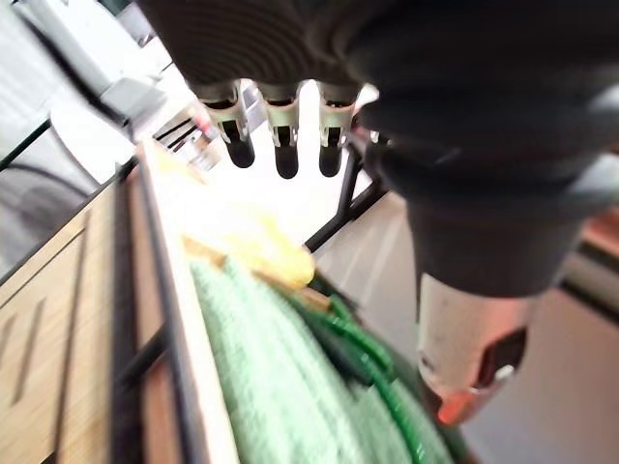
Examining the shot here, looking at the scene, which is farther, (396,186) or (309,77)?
(309,77)

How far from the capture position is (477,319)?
67 mm

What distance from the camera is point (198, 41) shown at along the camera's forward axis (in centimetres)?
7.8

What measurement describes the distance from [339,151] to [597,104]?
0.137 m

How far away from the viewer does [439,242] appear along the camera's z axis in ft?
0.204

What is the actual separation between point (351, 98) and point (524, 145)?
0.324ft

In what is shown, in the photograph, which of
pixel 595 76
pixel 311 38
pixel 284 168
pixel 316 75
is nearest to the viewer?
pixel 595 76

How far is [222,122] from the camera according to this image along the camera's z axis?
5.65 inches

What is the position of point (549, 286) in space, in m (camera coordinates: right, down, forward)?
(0.050, 0.010, 0.063)

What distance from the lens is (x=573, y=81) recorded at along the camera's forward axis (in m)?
0.041

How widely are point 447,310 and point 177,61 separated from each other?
4.02 inches

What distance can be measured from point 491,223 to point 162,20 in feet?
0.296

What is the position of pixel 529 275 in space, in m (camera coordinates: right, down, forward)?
(0.043, 0.007, 0.059)

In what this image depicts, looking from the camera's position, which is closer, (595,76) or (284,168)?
(595,76)

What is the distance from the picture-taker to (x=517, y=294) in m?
0.062

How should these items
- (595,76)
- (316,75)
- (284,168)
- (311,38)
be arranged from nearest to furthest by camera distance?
1. (595,76)
2. (311,38)
3. (316,75)
4. (284,168)

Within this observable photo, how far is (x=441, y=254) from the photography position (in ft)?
0.210

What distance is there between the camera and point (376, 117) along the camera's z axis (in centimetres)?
6.1

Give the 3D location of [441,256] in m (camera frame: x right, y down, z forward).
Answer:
(0.027, 0.003, 0.064)

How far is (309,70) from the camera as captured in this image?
0.280 ft

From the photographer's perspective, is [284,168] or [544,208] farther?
[284,168]

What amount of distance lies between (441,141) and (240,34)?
0.191ft
